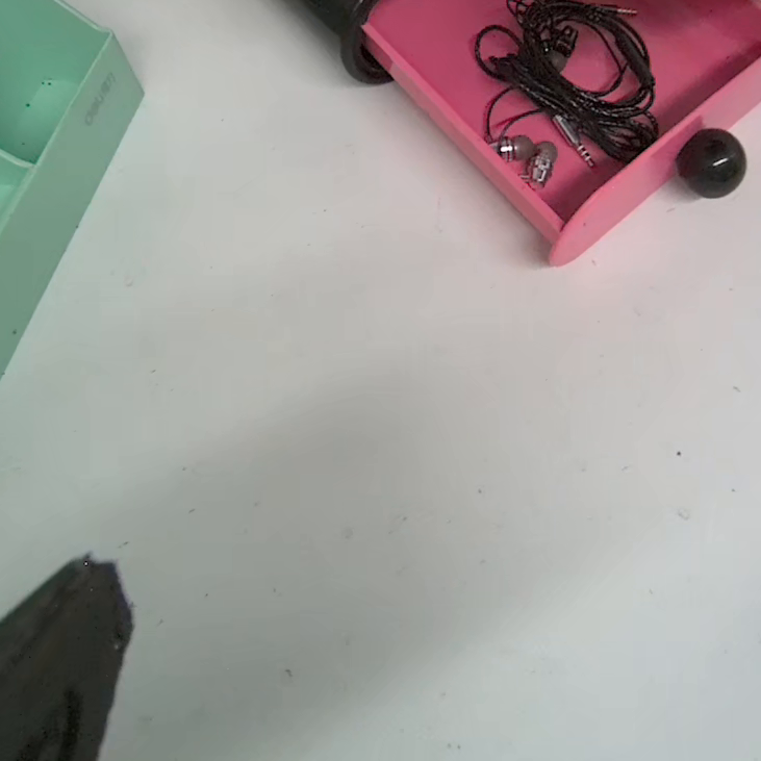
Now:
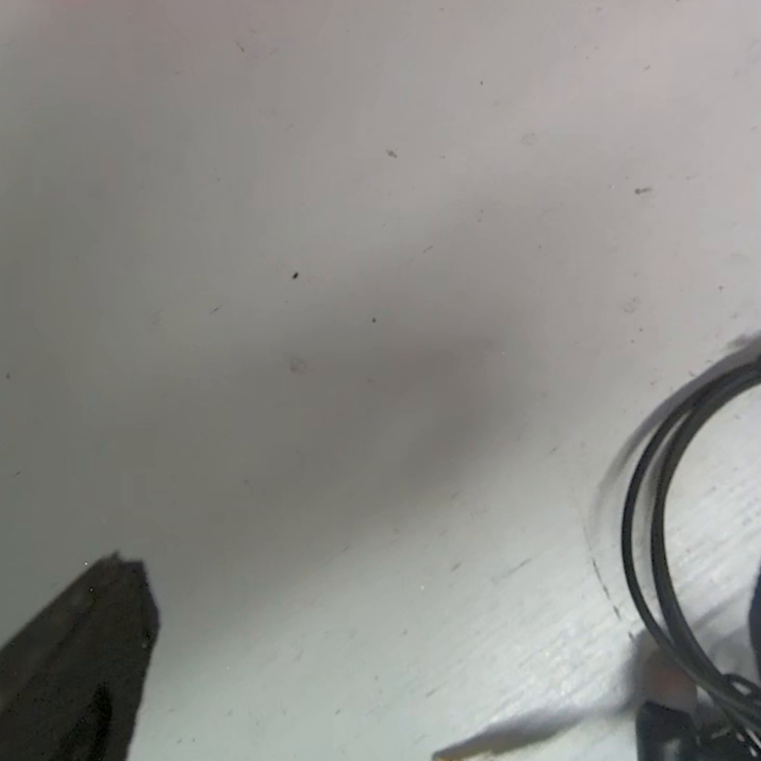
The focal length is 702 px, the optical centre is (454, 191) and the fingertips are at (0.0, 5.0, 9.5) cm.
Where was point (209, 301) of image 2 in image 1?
[621, 461]
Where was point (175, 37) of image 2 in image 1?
[598, 301]
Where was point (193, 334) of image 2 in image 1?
[609, 482]
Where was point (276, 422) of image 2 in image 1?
[670, 551]
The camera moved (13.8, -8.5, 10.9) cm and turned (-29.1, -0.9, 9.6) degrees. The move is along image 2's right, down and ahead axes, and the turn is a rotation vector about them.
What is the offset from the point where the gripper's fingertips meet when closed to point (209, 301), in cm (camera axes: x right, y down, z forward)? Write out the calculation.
Same point in image 1: (621, 461)
Lens distortion: small
Without the rotation = (621, 461) rotated by (29.1, 0.9, -9.6) degrees = (636, 63)
Parallax in x = 636 - 209 = 427 px
Pixels from centre = 636 - 454 = 182 px
Depth = (focal length × move right - pixels from centre × move ahead) / parallax = (702 × 13.8 - 182 × 10.9) / 427 = (9687.6 - 1983.8) / 427 = 7703.8 / 427 = 18.0 cm
Right of the camera ≈ -6.3 cm
Down from the camera ≈ 2.6 cm
From the fingertips = (right, down, depth) - fingertips = (-6.3, 2.6, 18.0) - (0.0, 5.0, 9.5) = (-6.3, -2.4, 8.5) cm
Between the fingers? no
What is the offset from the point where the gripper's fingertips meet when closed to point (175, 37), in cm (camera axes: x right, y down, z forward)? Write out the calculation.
Same point in image 1: (598, 301)
Lens distortion: small
Without the rotation = (598, 301) rotated by (29.1, 0.9, -9.6) degrees = (605, -95)
Parallax in x = 605 - 175 = 430 px
Pixels from centre = 605 - 454 = 151 px
Depth = (focal length × move right - pixels from centre × move ahead) / parallax = (702 × 13.8 - 151 × 10.9) / 430 = (9687.6 - 1645.9) / 430 = 8041.7 / 430 = 18.7 cm
Right of the camera ≈ -7.4 cm
Down from the camera ≈ -3.8 cm
From the fingertips = (right, down, depth) - fingertips = (-7.4, -3.8, 18.7) - (0.0, 5.0, 9.5) = (-7.4, -8.8, 9.2) cm
Between the fingers? no
